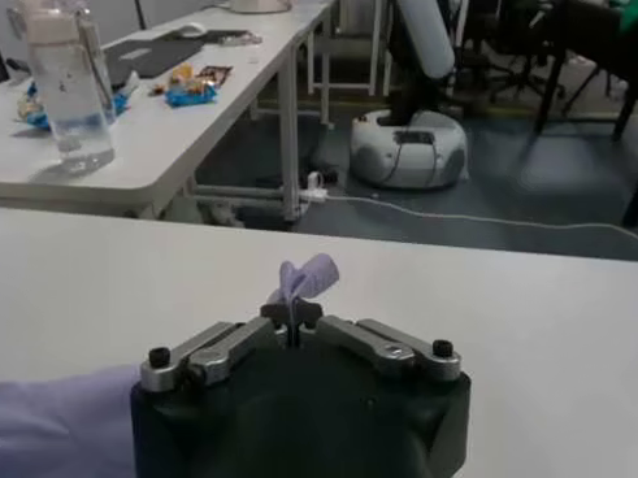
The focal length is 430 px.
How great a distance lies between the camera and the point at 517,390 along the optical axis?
11.26 inches

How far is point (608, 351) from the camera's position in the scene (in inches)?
12.34

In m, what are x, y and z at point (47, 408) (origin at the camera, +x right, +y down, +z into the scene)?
(-0.166, 0.104, 0.254)

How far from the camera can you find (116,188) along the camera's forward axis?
519 mm

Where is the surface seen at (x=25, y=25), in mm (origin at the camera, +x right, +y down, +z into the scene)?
(-330, -240, 470)

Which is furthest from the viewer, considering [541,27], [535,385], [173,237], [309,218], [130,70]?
[541,27]

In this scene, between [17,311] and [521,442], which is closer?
[521,442]

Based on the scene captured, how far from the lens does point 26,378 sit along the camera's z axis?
0.289m

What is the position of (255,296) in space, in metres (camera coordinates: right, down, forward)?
(-0.054, 0.048, 0.359)

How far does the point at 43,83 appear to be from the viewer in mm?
504

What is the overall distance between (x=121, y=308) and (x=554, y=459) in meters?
0.320

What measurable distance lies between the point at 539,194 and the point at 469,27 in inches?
67.00

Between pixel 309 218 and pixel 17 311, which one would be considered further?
pixel 309 218

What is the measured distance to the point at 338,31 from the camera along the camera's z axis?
14.735 ft

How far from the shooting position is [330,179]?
2.186 m

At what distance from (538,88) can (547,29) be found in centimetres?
76.6

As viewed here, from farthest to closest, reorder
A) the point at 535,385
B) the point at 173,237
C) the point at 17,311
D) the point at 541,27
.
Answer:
the point at 541,27 > the point at 173,237 > the point at 17,311 > the point at 535,385

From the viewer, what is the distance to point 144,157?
1.952 feet

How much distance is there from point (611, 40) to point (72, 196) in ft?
7.457

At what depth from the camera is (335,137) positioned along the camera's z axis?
2714 millimetres

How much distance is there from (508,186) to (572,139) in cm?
82.7

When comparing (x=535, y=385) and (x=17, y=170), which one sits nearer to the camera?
(x=535, y=385)

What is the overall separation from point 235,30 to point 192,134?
0.936m
